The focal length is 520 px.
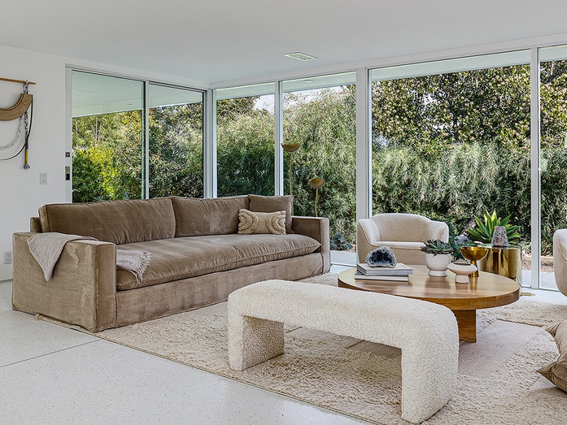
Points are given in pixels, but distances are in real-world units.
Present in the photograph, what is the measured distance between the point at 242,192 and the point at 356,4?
3.78 metres

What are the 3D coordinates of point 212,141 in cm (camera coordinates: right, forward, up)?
(-100, 752, 100)

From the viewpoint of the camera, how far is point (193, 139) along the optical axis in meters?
7.39

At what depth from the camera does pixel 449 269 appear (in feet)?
10.9

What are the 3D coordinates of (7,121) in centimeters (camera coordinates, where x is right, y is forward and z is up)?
(-273, 540, 91)

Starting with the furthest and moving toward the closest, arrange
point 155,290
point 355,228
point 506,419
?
point 355,228 > point 155,290 > point 506,419

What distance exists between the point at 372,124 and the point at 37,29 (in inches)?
137

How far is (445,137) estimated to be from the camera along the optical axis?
5.50 m

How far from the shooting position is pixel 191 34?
4.85m

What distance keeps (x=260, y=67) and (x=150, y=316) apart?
141 inches

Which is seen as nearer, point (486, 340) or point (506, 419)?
point (506, 419)

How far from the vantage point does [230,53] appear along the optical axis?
559cm

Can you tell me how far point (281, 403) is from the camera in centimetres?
236

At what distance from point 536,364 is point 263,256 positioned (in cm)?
261

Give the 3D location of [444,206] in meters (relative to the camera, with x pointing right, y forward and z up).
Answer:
(1.73, 5.55, 0.06)

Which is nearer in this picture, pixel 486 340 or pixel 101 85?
pixel 486 340

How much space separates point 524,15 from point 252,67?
3.19 m

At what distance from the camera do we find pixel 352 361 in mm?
2857

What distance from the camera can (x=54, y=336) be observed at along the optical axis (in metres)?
3.50

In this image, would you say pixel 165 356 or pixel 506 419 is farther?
pixel 165 356

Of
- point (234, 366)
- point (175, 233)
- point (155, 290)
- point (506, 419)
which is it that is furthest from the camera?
point (175, 233)

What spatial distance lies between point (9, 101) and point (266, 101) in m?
3.00

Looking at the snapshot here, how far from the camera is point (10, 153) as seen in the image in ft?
17.8
